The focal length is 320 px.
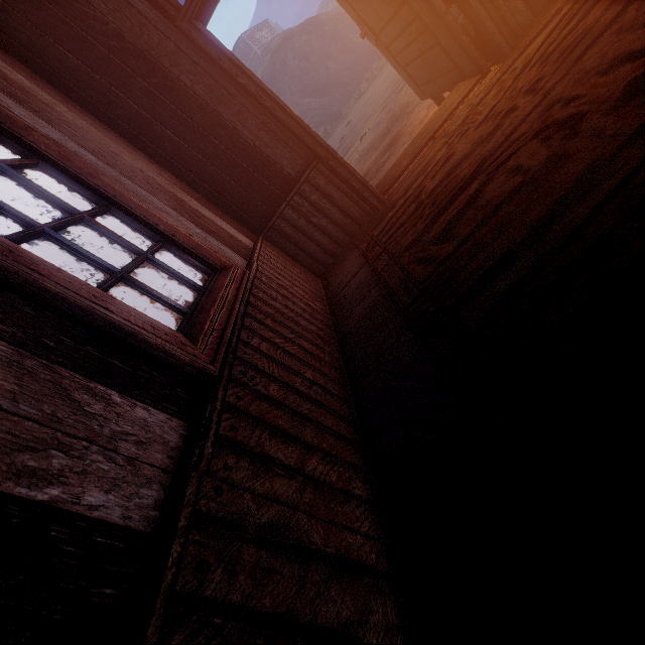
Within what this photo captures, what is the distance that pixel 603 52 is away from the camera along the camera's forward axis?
1.80 metres

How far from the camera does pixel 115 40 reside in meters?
2.64

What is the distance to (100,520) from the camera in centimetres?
74

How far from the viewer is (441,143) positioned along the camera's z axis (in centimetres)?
301

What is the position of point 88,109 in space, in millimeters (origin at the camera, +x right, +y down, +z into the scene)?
(-2055, -1869, 2828)

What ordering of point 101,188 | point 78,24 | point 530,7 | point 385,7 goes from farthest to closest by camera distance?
point 385,7, point 530,7, point 78,24, point 101,188

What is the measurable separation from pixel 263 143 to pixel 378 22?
2.15 m

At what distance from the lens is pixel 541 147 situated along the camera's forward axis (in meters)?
1.77

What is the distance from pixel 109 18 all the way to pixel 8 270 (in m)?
2.84

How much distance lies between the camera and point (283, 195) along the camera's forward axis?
10.9 ft

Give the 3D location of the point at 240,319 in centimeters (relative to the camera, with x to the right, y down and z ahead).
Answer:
(-45, -1, 179)

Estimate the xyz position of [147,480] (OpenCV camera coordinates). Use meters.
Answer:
(-0.47, 0.43, 0.87)

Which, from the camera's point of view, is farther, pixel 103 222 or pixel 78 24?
pixel 78 24

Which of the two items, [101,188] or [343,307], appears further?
[343,307]

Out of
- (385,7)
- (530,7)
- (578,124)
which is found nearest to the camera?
(578,124)

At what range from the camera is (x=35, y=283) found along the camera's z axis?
3.39ft

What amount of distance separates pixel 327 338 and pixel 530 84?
2.31 meters

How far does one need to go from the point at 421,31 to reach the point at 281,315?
327 cm

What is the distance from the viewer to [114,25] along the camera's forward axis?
8.51 ft

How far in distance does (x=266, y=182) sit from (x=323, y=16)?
3869 cm

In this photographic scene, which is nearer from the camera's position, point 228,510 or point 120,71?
point 228,510

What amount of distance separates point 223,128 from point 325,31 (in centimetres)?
3701

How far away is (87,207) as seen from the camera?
186 cm
